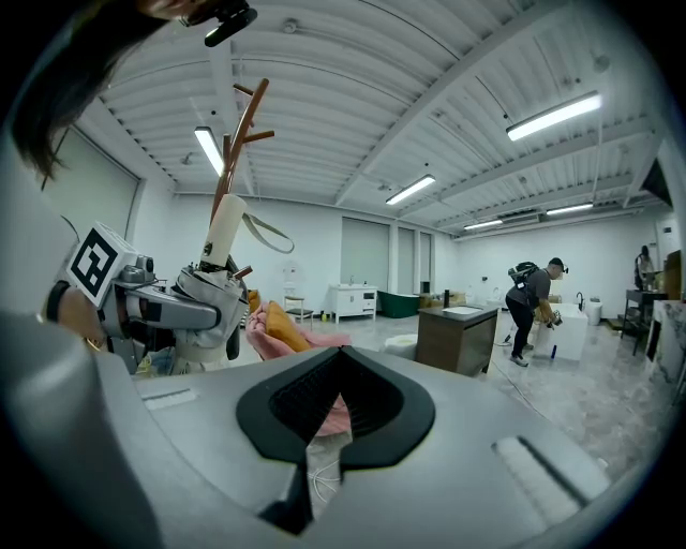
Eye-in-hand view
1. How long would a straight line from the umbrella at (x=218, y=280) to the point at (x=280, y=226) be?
Somewhere around 3.42m.
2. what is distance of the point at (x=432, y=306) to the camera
Estimated at 3.60m.
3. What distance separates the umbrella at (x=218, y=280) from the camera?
Estimated at 0.15m.
